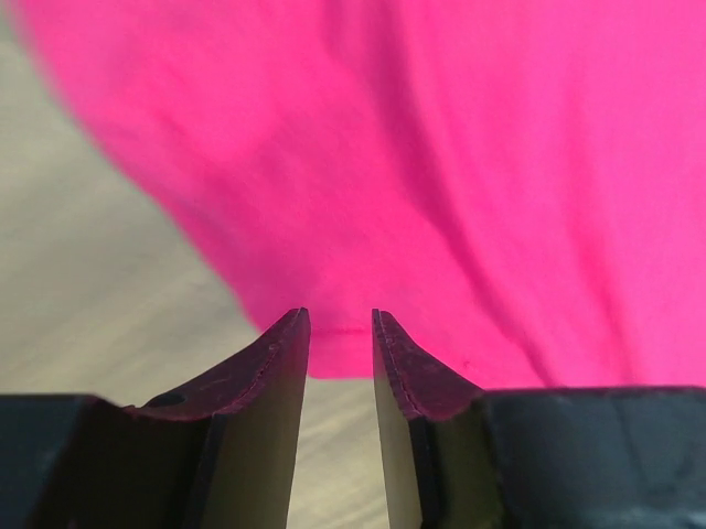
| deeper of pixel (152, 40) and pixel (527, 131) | Pixel (527, 131). |
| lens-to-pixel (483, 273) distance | 193 mm. |
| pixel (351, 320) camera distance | 202 mm. |
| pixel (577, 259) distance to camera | 196 mm. |
